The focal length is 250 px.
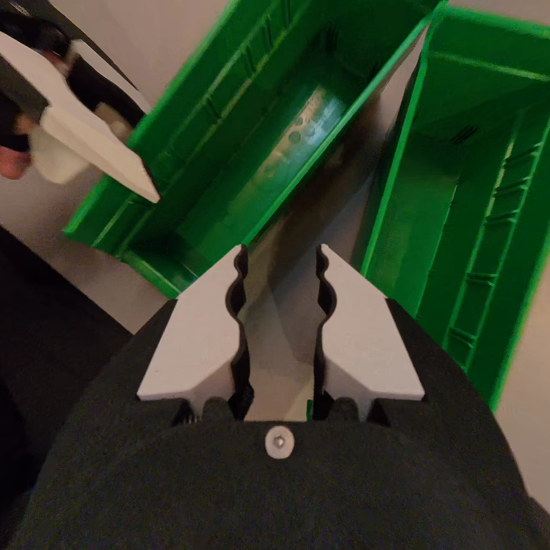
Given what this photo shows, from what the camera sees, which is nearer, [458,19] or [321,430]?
[321,430]

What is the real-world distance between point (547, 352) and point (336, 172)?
27.7cm

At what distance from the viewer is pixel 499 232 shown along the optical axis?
176 millimetres

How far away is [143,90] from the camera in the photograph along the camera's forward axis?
0.265 meters

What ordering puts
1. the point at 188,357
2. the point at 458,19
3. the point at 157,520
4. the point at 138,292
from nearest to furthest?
the point at 157,520 < the point at 188,357 < the point at 458,19 < the point at 138,292

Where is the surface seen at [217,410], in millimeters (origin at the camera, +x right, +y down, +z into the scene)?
(-13, 31, 59)

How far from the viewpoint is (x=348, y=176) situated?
0.250 m

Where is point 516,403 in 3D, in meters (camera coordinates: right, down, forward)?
(0.244, 0.130, 0.245)

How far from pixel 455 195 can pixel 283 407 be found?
0.917ft

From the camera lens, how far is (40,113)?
0.132 m

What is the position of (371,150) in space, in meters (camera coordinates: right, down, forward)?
(0.098, -0.127, 0.246)

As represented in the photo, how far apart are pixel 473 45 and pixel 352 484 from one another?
241 millimetres

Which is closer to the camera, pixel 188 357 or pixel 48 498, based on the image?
pixel 48 498

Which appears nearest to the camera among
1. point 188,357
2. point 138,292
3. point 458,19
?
point 188,357

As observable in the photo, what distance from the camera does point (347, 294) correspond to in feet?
0.309

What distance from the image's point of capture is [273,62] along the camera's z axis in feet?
0.689

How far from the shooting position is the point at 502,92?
0.174 meters

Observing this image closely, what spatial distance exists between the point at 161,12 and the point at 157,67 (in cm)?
5.5

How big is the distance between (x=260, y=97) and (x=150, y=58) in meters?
0.139

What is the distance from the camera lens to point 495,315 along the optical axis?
0.163m

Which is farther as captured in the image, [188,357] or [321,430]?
[188,357]

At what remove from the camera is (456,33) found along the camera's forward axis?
0.148 meters

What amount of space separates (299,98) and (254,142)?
2.46 inches
